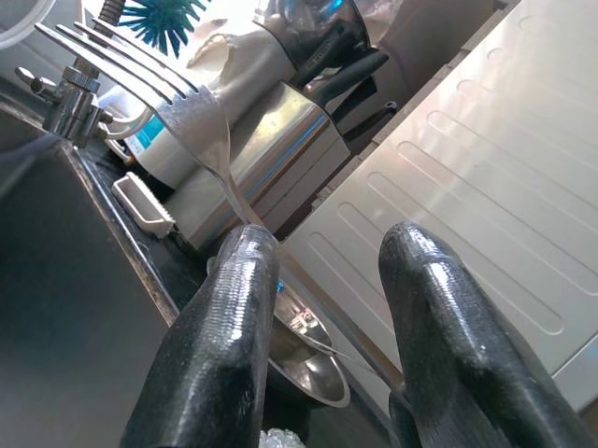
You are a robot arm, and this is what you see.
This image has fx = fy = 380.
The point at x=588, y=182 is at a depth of 58 cm.
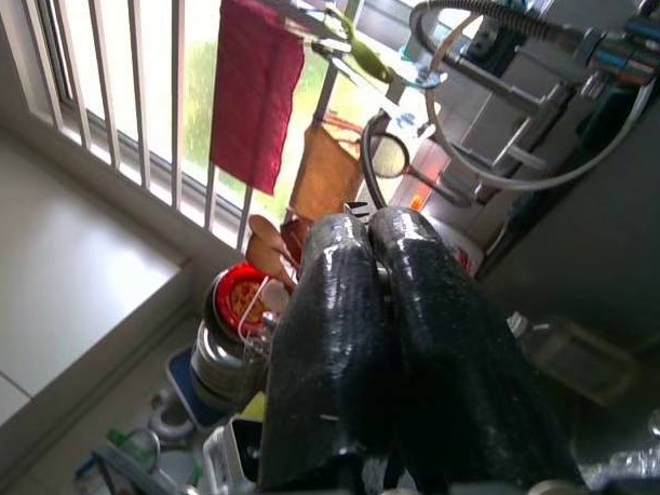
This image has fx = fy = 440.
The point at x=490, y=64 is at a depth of 50 cm.
